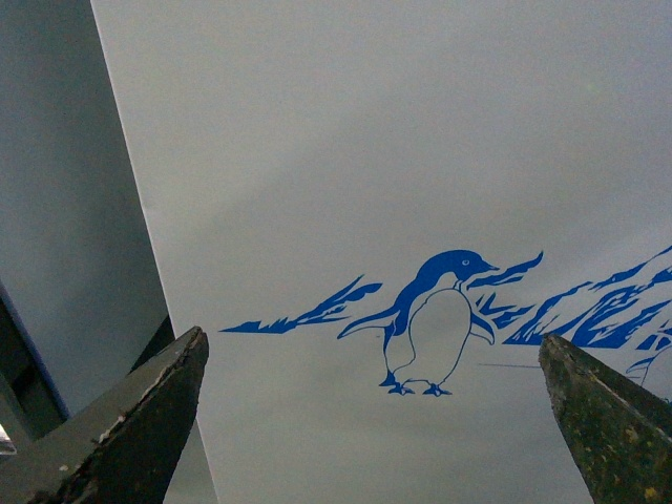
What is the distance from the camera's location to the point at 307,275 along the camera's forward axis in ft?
0.868

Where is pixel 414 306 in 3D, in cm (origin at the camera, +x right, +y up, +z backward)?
(5.1, -3.1, -27.3)

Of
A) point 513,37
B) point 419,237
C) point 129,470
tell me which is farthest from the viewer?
point 419,237

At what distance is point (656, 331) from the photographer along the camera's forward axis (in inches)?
10.88

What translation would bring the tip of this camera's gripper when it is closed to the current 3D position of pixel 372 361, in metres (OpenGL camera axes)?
(0.017, -0.053, -0.199)

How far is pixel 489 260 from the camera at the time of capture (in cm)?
25.3

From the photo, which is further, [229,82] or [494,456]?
[494,456]

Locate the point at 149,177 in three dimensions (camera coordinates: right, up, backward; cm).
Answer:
(-10.6, 4.6, -23.7)

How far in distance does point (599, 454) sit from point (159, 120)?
0.230 meters

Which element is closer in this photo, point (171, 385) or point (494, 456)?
point (171, 385)

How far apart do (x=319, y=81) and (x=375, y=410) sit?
0.792 feet

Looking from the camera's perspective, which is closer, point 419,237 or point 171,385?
point 171,385

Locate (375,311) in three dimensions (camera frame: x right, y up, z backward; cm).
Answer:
(2.6, -3.5, -27.7)

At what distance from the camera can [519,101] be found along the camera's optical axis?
0.681ft

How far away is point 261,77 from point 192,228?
9.9 cm

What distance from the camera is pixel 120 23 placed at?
20.0 centimetres

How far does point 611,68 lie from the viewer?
0.653 feet

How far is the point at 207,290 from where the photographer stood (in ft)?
0.899

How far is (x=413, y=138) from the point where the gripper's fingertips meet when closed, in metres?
0.147

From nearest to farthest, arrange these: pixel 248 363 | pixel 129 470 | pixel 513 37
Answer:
1. pixel 129 470
2. pixel 513 37
3. pixel 248 363

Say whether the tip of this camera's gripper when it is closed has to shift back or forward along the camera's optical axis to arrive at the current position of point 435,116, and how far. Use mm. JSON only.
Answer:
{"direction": "forward", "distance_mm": 111}

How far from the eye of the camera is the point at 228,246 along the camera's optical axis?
0.258m

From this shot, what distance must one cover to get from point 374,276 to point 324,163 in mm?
78

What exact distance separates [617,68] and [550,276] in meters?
0.117

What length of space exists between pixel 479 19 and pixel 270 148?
11.8 cm

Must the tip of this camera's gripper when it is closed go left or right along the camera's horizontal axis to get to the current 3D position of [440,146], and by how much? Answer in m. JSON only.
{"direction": "right", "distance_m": 0.046}

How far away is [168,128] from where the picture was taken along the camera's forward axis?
0.223 m
